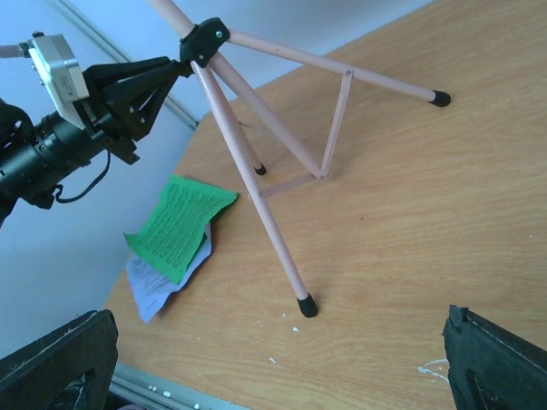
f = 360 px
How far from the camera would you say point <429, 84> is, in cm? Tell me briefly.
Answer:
Close to 51.6 cm.
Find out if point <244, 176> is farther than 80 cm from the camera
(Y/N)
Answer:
N.
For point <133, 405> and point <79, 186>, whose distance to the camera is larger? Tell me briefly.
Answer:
Point <79, 186>, by depth.
